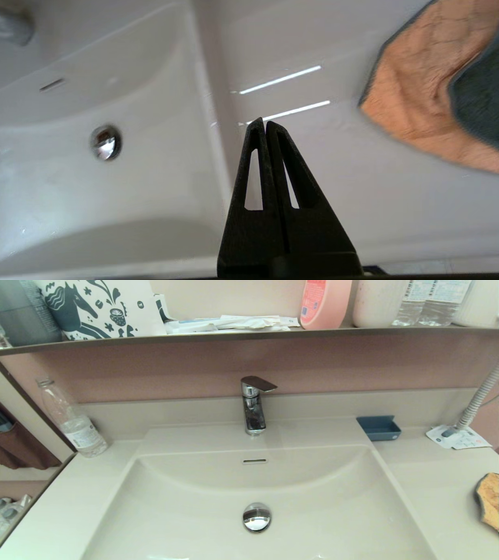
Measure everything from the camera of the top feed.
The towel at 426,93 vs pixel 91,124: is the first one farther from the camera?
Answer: no
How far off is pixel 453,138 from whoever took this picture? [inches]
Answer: 10.4 inches
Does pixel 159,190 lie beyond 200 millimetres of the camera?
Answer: yes
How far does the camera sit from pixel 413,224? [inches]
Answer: 11.3 inches
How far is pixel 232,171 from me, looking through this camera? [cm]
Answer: 30.7 centimetres
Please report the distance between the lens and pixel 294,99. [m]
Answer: 0.340 metres
